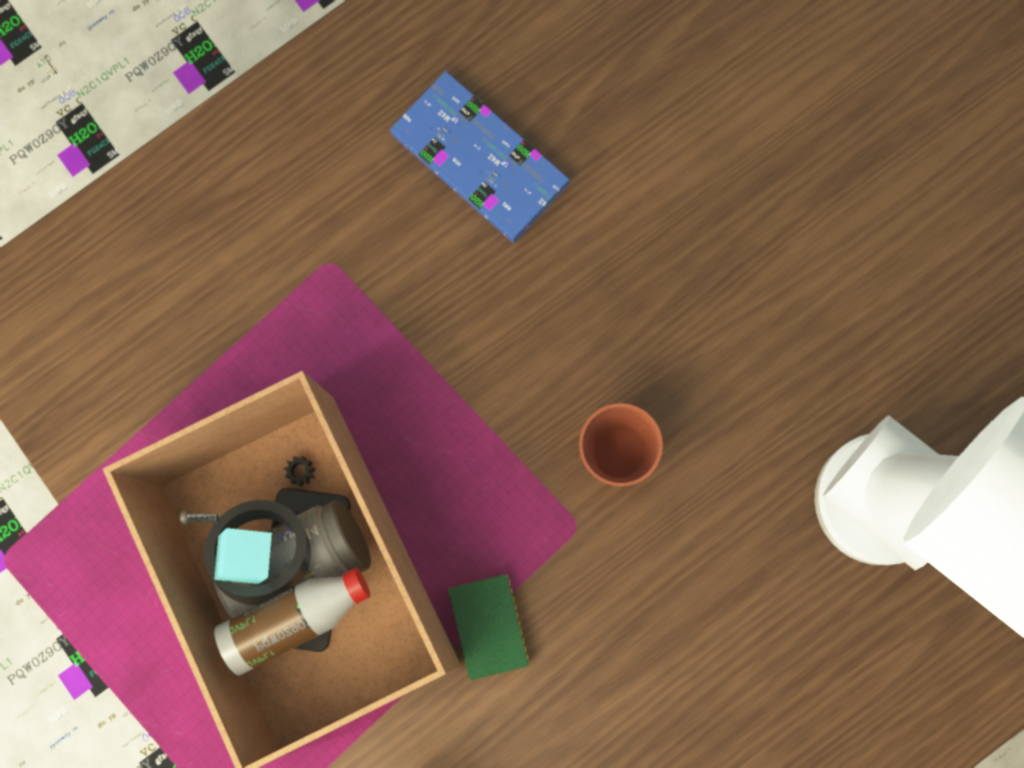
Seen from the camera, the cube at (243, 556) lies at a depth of 1.3 metres.
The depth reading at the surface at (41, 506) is 2.2 metres.
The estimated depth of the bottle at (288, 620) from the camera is 1.3 metres.
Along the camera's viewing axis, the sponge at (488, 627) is 1.4 metres out.
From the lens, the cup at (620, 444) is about 1.5 metres away.
